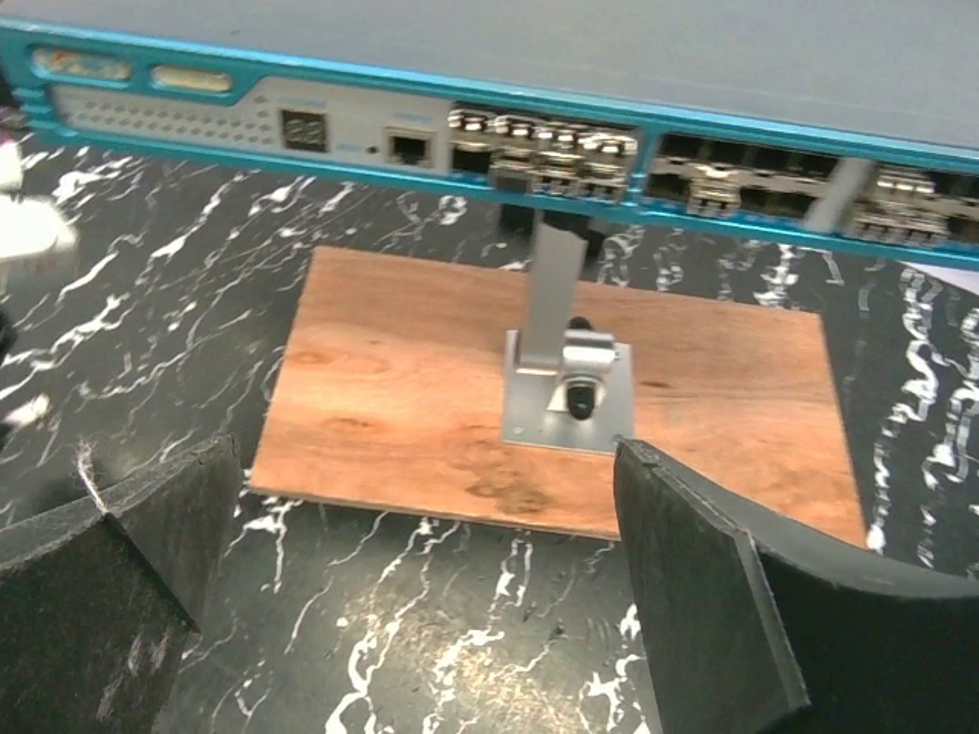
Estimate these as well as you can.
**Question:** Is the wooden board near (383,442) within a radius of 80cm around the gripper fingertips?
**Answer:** yes

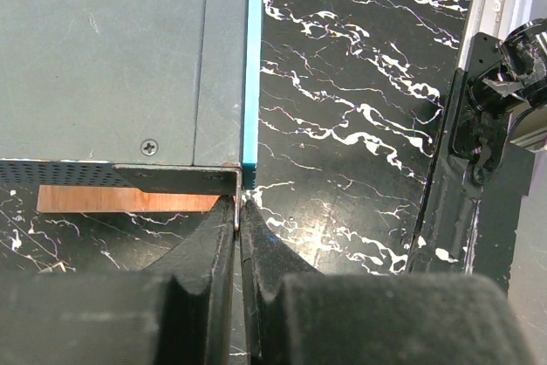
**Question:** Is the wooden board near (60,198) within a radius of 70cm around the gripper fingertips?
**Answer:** yes

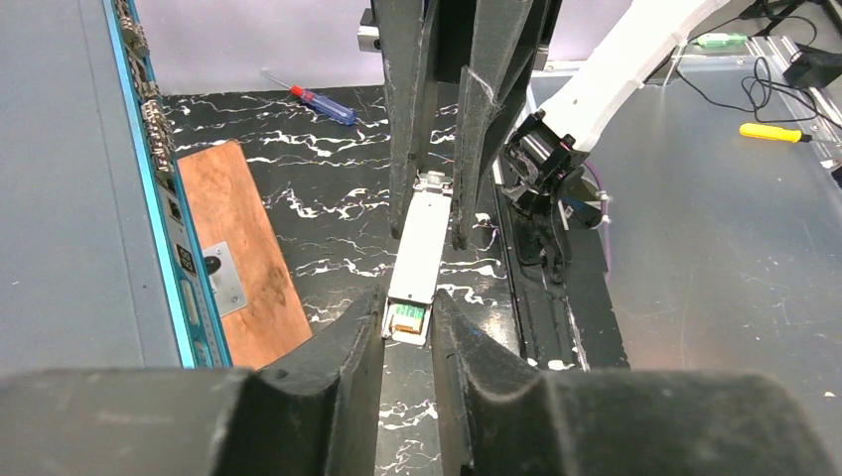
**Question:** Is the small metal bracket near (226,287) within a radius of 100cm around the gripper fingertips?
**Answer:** yes

